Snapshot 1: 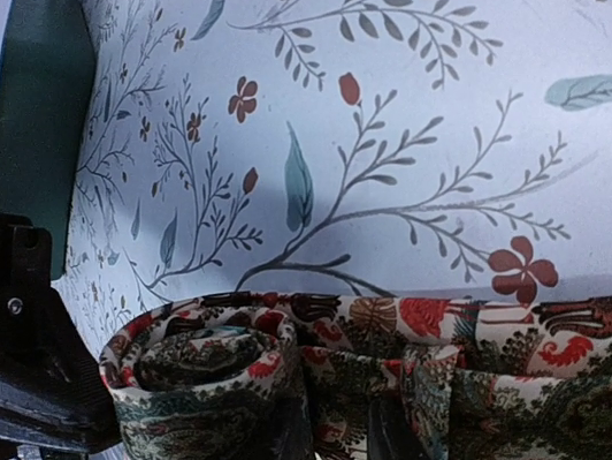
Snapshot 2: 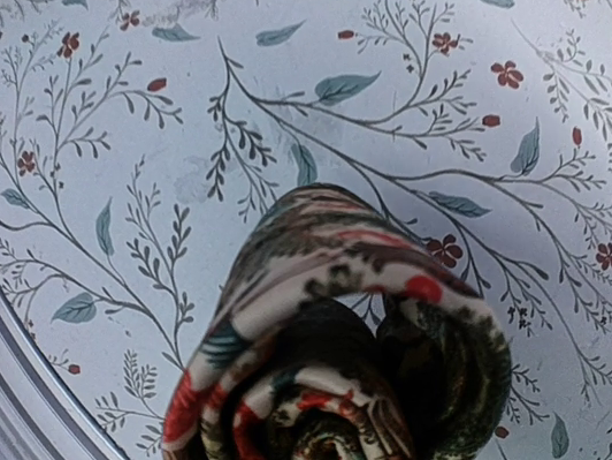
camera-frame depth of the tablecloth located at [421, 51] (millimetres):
173
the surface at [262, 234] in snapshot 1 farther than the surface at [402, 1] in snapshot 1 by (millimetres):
45
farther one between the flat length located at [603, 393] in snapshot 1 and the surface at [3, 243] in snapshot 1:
surface at [3, 243] in snapshot 1
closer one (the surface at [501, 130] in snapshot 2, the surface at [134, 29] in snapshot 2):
surface at [501, 130] in snapshot 2
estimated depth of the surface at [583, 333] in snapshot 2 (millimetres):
152
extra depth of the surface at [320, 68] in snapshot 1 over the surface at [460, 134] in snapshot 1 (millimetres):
27
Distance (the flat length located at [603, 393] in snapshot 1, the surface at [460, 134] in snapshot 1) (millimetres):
60
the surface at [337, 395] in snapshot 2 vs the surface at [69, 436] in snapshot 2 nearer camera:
surface at [337, 395] in snapshot 2
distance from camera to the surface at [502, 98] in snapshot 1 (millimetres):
71
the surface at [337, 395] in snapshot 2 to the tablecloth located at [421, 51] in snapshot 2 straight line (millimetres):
166
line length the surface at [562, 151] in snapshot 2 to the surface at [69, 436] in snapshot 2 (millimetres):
301
